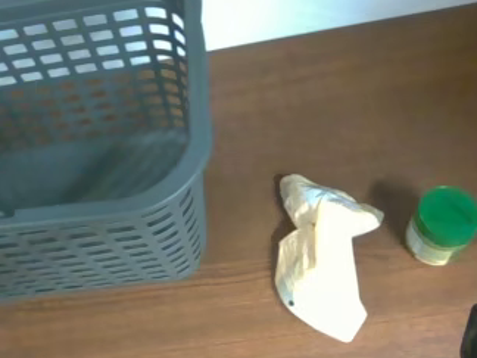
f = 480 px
[INFO] length (the jar @ <445, 224>): 0.097 m
